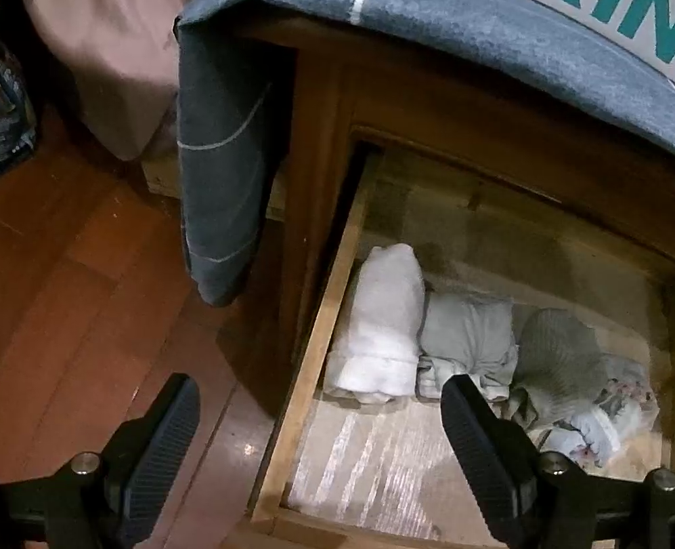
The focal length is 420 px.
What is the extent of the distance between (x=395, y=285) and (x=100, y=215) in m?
0.567

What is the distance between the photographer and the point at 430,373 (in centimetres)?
26.0

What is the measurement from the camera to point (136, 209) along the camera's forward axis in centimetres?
61.8

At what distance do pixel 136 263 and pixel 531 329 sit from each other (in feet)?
1.758

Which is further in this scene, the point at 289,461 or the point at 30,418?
the point at 30,418

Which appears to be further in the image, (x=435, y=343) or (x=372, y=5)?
(x=435, y=343)

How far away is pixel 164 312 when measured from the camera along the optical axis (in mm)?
546

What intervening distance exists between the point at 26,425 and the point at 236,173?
512 mm

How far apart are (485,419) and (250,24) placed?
0.139 metres

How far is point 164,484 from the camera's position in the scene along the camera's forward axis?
0.083m

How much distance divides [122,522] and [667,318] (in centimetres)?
48.5

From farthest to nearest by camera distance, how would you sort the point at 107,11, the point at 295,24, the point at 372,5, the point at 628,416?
the point at 107,11
the point at 628,416
the point at 295,24
the point at 372,5

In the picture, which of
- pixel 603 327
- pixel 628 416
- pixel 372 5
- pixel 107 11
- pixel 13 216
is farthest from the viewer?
pixel 13 216

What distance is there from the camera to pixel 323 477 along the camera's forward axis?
0.800 ft

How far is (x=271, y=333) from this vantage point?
0.558 meters

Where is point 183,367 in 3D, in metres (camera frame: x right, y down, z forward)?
(-0.203, 0.124, 0.515)

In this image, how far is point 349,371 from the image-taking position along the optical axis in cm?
23.5

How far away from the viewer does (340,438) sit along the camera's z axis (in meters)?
0.257

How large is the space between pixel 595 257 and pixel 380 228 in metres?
0.228

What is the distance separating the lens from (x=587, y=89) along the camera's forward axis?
9.1 cm

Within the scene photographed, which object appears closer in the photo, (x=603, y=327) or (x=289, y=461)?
(x=289, y=461)

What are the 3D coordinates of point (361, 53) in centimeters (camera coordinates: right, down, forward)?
(0.9, -7.2, 12.3)

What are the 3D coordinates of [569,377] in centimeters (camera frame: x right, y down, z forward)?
(16.6, 7.4, 25.8)
